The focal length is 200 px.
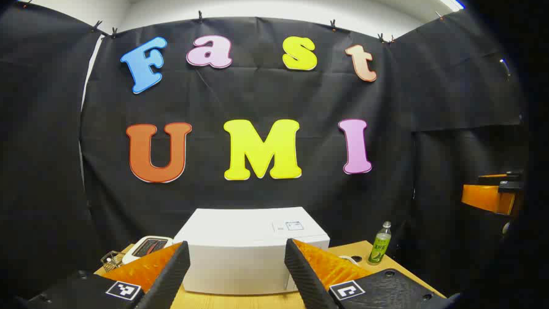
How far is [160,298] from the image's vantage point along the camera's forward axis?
0.061m

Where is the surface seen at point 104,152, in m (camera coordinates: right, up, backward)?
(-0.702, 0.015, -0.590)

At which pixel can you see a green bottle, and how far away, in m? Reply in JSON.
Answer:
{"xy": [381, 244], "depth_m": 0.524}

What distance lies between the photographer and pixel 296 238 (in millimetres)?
421

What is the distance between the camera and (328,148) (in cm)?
83.7

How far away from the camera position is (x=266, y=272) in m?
0.402

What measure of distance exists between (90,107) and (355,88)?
4.132 ft

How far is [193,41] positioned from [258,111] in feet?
1.685

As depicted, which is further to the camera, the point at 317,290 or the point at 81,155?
the point at 81,155

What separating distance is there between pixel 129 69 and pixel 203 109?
45.3cm

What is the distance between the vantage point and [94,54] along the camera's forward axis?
54.9 centimetres

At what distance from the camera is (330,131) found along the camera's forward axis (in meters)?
0.846

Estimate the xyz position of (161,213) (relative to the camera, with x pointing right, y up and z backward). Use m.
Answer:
(-0.447, -0.273, -0.663)

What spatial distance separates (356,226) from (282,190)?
1.461ft

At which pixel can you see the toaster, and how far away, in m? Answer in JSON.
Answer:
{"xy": [147, 247], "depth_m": 0.411}

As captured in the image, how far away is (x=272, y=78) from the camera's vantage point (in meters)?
0.809

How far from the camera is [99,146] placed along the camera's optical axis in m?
0.579

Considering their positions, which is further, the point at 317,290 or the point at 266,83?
the point at 266,83

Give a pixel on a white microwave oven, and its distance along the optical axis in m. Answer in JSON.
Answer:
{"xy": [244, 254], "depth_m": 0.387}

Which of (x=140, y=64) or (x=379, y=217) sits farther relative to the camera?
(x=379, y=217)
